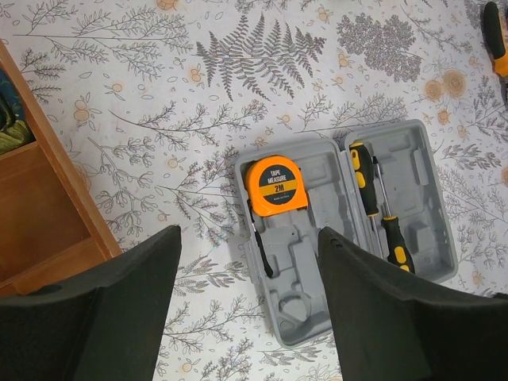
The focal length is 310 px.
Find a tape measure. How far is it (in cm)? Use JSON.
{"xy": [275, 190], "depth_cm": 31.0}
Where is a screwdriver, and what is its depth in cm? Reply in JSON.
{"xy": [399, 255], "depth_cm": 35.0}
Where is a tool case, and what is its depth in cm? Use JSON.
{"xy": [298, 313], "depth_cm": 32.4}
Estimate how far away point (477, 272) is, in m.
0.42
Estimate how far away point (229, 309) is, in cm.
31.7
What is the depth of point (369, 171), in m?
0.34
